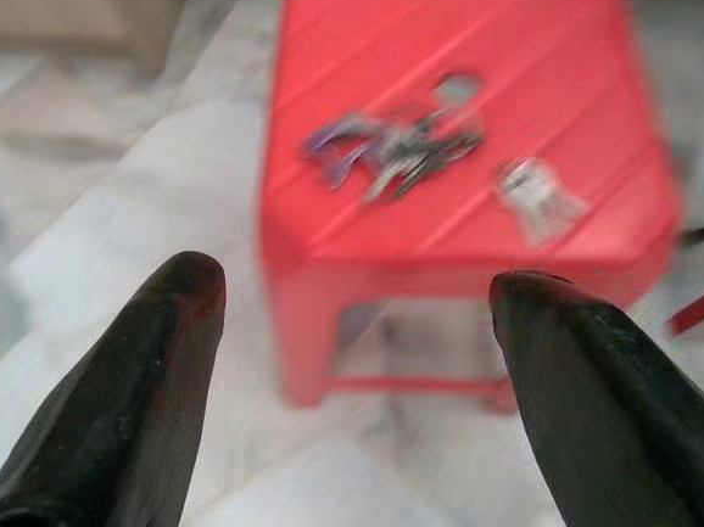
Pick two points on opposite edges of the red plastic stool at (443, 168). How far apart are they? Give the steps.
Actual size ≈ 25.1 cm
Opposite edges: (261, 198), (657, 135)
Size in pixels = √((657 - 261)² + (198 - 135)²) = 401 px
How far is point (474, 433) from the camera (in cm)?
64.9
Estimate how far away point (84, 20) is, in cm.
82.5
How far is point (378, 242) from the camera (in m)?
0.286
